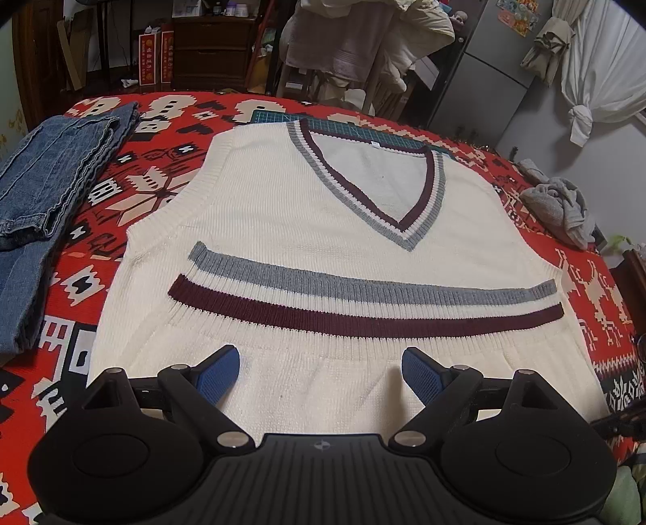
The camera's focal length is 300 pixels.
Q1. I'm trying to tell which is farther from the camera, the spot at pixel (x=238, y=320) or the spot at pixel (x=217, y=75). Tell me briefly.
A1. Farther: the spot at pixel (x=217, y=75)

Q2. Depth-wise, which is further back, the spot at pixel (x=96, y=204) or the spot at pixel (x=198, y=306)? Answer in a sentence.
A2. The farther one is the spot at pixel (x=96, y=204).

Q3. Checking: how far is the spot at pixel (x=525, y=171) from my camera right now (m)? Tell me briefly.
A3. Depth: 0.444 meters.

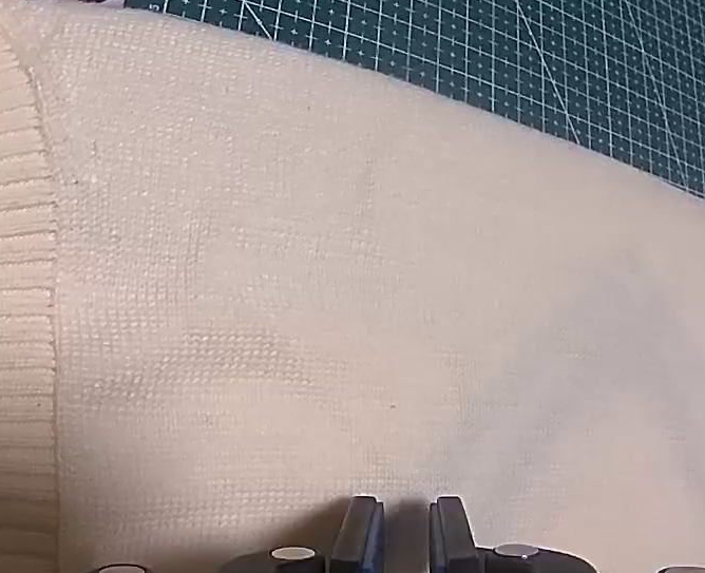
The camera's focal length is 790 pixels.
Q4. I'm trying to tell which is farther from the camera, the spot at pixel (x=672, y=138) or the spot at pixel (x=393, y=196). Tell me briefly.
A4. Farther: the spot at pixel (x=672, y=138)

Q5. Depth-wise, which is further back, the spot at pixel (x=131, y=17) or the spot at pixel (x=440, y=300)? Answer in a sentence.
A5. The farther one is the spot at pixel (x=440, y=300).

Q6. Checking: how far is the spot at pixel (x=667, y=185) from my camera right now (m)? Tell me briefly.
A6. Depth: 0.236 meters.

